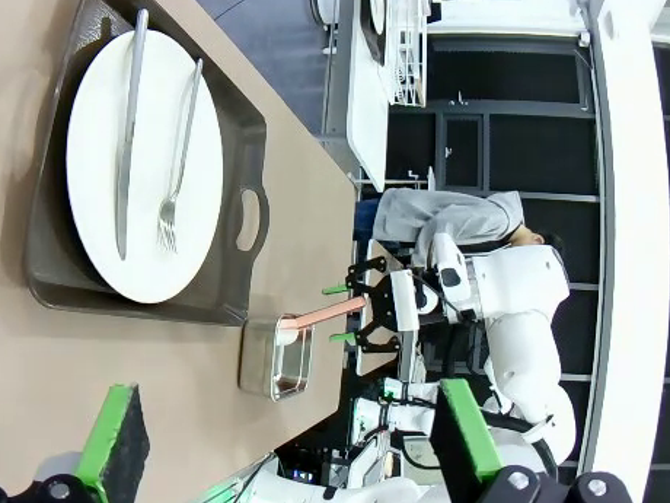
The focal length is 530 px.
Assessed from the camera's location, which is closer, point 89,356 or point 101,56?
point 101,56

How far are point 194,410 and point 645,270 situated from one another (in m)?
4.120

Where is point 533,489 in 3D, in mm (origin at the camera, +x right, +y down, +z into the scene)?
(43, 49, 98)

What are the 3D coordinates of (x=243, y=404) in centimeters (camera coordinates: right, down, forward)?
(-13.1, 22.6, 74.8)

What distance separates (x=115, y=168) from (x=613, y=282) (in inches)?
164.63

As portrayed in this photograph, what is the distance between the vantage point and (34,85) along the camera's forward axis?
0.335 meters

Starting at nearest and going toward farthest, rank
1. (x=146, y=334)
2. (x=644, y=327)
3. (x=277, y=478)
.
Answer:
(x=146, y=334), (x=277, y=478), (x=644, y=327)

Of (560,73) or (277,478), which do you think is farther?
(560,73)

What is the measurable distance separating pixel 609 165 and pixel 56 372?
443.7cm

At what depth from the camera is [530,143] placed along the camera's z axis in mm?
4333

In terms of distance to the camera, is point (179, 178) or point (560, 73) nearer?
point (179, 178)

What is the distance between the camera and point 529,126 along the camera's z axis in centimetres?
434.9

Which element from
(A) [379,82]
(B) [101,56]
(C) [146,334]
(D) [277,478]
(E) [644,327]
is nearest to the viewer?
(B) [101,56]

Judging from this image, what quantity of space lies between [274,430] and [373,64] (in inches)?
49.27

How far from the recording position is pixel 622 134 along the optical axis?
12.758 feet

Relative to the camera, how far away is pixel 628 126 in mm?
3882

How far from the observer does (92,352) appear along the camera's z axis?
0.421 meters

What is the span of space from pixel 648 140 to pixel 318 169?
3.909 meters

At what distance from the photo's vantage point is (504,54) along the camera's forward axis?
446.3 cm

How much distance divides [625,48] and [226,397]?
4.654 m

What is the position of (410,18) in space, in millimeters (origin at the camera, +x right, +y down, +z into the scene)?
(342, -1007, 2137)

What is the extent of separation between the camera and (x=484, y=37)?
4497mm

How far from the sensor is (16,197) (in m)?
0.330
